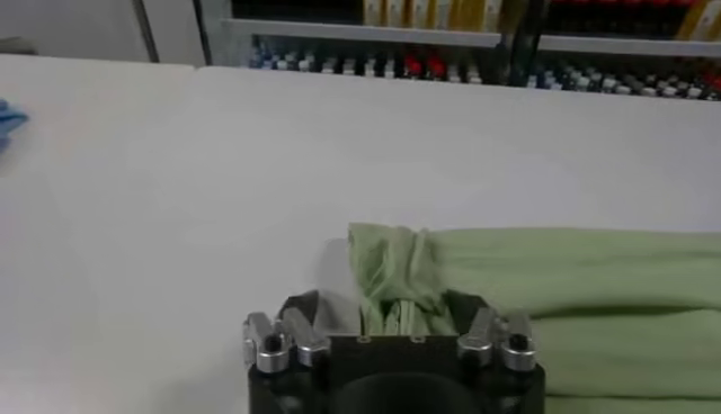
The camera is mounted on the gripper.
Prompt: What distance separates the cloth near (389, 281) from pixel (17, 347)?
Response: 21.9cm.

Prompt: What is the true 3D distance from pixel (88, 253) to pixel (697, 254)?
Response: 45.5cm.

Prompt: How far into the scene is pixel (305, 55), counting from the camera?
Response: 134.3cm.

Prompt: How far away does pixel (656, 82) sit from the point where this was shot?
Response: 127.7cm.

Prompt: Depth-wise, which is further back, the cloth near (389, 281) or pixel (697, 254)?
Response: Pixel (697, 254).

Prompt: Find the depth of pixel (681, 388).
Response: 20.2cm.

